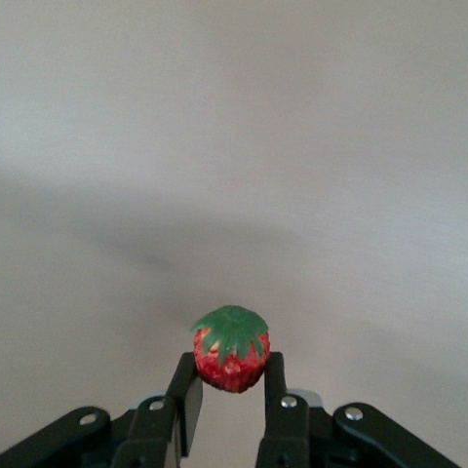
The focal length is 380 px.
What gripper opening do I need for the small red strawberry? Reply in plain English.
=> Best guess: 2.8 cm.
